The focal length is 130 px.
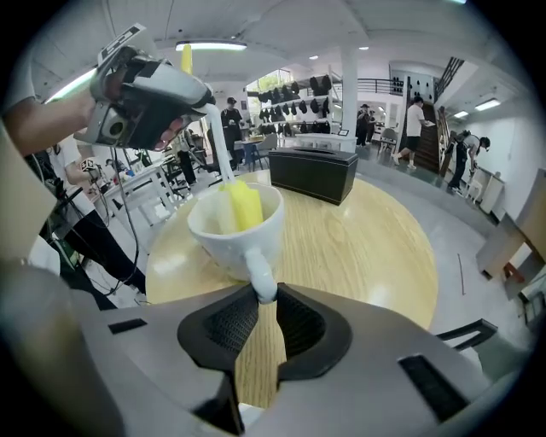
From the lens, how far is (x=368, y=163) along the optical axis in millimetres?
2163

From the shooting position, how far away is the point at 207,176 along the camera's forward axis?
294.8 cm

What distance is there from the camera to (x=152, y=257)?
201 millimetres

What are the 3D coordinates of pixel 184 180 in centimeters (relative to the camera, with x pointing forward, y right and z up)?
(274.0, -209.5, 94.7)

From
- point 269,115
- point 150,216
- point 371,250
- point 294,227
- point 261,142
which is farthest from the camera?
point 269,115

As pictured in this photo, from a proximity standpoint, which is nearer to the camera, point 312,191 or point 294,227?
point 294,227

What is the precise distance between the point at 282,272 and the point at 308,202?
0.598ft

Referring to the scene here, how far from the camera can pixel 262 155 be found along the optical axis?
236.3 centimetres

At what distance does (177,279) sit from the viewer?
0.544 ft

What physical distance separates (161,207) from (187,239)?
244.3 cm

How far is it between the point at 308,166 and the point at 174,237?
1.090 ft

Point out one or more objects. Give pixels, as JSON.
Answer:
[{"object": "cup", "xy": [226, 248]}]

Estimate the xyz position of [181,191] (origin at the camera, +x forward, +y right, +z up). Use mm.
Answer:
(2451, -1944, 604)

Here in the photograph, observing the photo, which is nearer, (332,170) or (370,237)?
(370,237)

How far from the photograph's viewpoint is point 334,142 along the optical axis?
4.944 feet

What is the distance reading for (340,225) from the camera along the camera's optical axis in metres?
0.223

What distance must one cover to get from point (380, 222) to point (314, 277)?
18.7 centimetres

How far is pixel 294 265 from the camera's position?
0.577 ft
